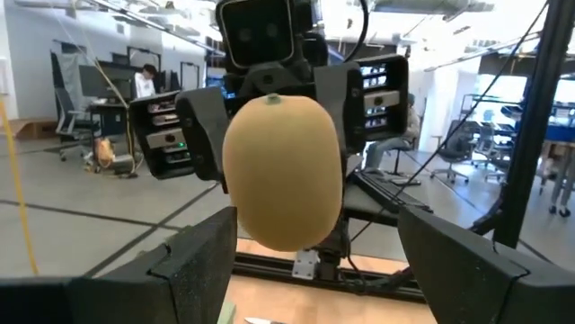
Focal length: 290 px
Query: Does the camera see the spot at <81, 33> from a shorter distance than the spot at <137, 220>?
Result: No.
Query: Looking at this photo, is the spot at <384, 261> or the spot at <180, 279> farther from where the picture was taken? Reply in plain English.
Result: The spot at <384, 261>, I'd say.
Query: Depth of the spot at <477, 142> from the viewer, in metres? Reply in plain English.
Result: Maybe 5.03 metres.
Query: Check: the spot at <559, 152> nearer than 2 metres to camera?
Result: No.
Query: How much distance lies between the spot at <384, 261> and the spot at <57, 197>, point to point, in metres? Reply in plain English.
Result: Best guess: 3.76 metres.
